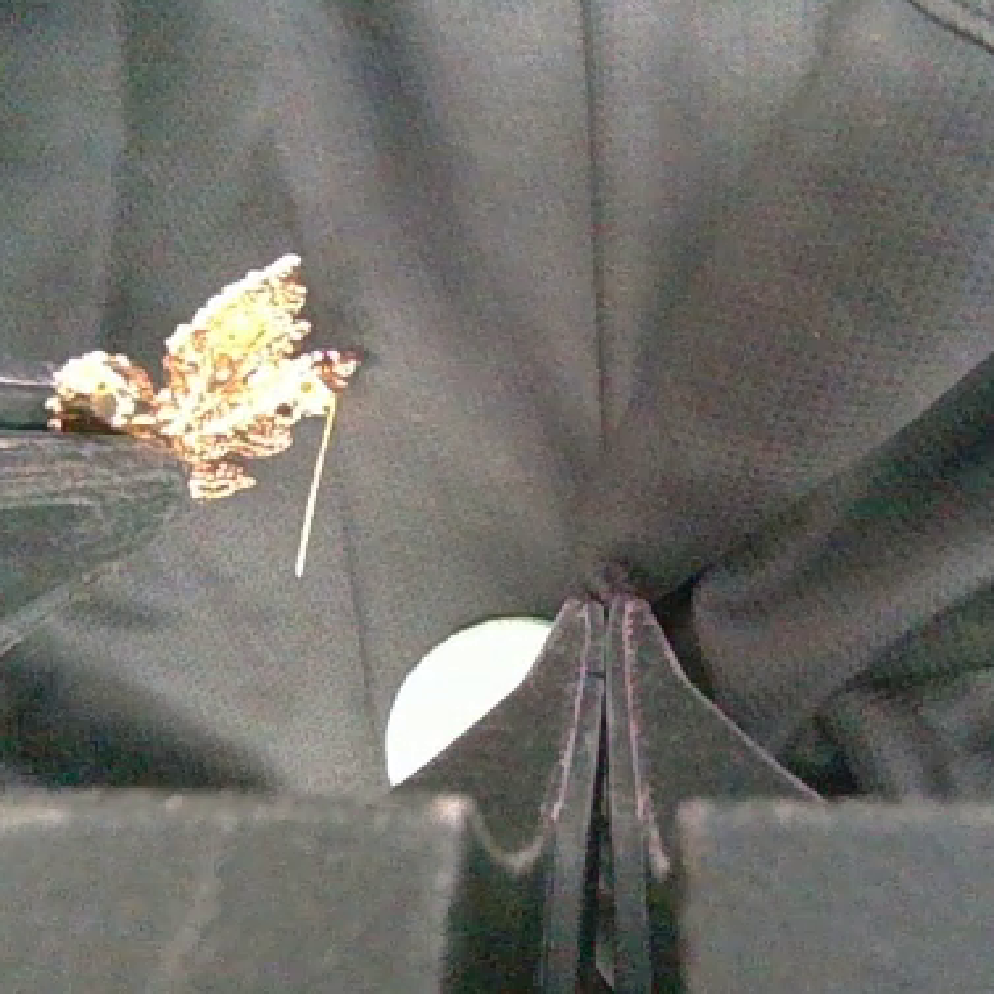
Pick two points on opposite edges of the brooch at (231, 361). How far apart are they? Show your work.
Physical span ≈ 2.7 cm
Edges: (180, 462), (288, 253)
Span in pixels = sqrt((288 - 180)^2 + (462 - 253)^2) = 235 px
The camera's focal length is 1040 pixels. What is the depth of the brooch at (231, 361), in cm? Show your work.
Depth = focal length * physical span / span in pixels = 1040 * 2.7 / 235 = 11.9 cm
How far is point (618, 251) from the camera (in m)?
0.14
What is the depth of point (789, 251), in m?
0.13
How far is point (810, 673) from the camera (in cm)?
13.9
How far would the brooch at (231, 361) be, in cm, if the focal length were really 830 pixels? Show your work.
Depth = focal length * physical span / span in pixels = 830 * 2.7 / 235 = 9.5 cm
